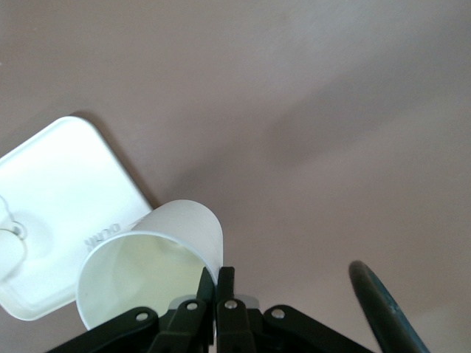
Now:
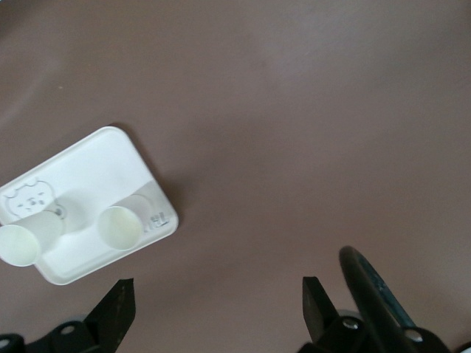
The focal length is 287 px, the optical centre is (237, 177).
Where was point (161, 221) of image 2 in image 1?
hidden
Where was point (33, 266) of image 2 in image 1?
out of view
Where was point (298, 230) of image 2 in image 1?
[333, 251]
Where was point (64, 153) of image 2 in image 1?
[14, 154]
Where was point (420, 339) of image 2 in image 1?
on the gripper
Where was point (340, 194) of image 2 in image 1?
[394, 202]
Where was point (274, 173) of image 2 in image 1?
[301, 174]
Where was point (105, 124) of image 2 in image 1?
[64, 113]
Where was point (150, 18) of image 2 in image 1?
out of view
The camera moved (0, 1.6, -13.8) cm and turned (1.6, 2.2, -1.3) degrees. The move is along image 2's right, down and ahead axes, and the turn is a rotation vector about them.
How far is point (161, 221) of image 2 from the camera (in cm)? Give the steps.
Match in image 1: hidden, so can't triangulate
Depth by eye ≈ 52.4 cm
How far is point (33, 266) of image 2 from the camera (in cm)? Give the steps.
Match in image 1: out of view, so can't triangulate
Depth by eye ≈ 56.9 cm
